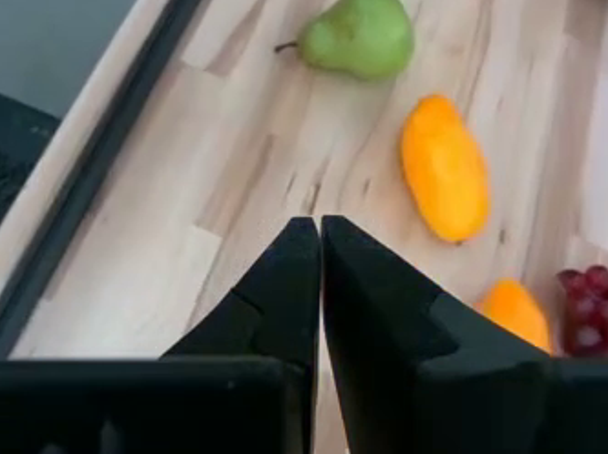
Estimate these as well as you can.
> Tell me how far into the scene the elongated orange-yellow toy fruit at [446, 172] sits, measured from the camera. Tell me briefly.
433 millimetres from the camera.
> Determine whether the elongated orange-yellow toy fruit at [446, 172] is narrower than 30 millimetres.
no
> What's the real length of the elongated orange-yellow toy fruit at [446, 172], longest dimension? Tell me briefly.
around 105 millimetres
